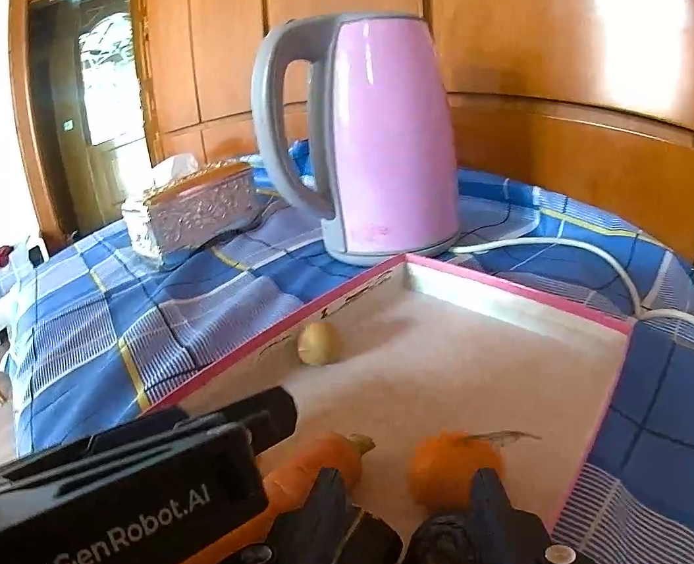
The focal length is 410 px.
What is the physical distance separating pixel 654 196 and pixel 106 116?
13.013ft

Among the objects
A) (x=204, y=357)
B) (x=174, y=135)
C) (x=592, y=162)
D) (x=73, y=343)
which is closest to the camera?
(x=204, y=357)

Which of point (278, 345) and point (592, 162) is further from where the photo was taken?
point (592, 162)

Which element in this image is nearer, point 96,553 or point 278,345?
point 96,553

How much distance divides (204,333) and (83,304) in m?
0.265

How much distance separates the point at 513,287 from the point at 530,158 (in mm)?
266

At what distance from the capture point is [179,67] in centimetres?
101.3

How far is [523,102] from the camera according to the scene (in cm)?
43.0

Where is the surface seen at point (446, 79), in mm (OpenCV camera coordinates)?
(120, -282, 492)

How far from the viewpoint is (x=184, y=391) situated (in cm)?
20.7

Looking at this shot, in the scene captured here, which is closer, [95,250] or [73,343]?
[73,343]

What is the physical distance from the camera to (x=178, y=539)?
0.060 meters

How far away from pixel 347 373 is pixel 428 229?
0.589 feet

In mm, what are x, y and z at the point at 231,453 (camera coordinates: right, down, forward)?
(-24, 33, 75)

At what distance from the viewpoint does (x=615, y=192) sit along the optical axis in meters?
0.381

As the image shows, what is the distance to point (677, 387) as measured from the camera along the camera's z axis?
0.193m

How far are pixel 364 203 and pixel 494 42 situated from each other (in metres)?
0.290

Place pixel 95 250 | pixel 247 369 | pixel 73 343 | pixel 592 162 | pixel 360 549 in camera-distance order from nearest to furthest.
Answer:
pixel 360 549 < pixel 247 369 < pixel 73 343 < pixel 592 162 < pixel 95 250

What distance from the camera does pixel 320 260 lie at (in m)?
0.417

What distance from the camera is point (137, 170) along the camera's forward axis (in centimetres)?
305.2

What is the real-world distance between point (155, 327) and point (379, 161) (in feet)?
0.787

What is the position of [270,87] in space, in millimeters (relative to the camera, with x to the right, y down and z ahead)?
(-65, -158, 297)

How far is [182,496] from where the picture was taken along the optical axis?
64mm
